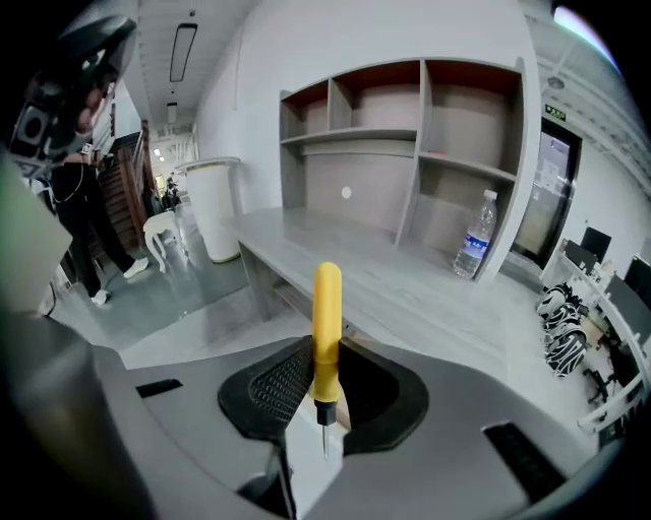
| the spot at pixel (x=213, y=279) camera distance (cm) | 92.5 |
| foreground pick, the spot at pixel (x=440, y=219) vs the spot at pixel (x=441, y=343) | spot at pixel (x=441, y=343) |
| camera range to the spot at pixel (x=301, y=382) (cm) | 8.9 |
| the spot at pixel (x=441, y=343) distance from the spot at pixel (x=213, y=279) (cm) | 121.1 |
